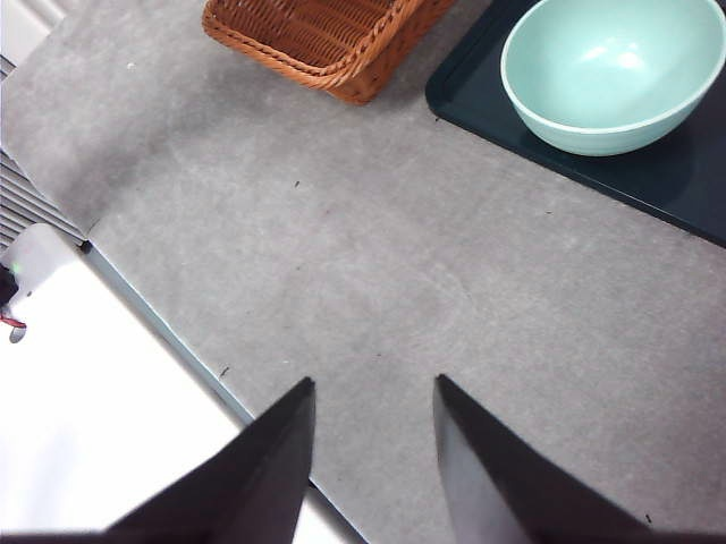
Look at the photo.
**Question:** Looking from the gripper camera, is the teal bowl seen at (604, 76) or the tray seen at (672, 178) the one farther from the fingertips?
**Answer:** The teal bowl.

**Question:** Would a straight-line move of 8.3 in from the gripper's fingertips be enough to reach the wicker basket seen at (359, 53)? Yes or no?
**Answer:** No.

